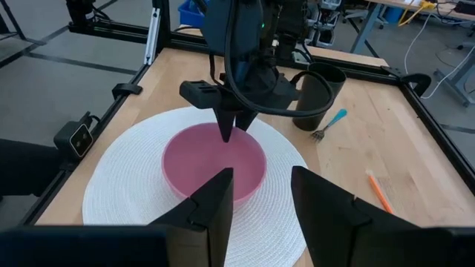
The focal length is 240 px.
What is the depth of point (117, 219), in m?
0.33
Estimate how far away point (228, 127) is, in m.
0.36
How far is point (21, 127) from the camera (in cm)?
147.0
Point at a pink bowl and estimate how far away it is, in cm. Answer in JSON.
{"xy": [198, 155], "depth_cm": 39.1}
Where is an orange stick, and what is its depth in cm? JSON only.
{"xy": [373, 182], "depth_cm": 44.0}
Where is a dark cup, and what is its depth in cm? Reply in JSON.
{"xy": [314, 96], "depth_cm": 45.8}
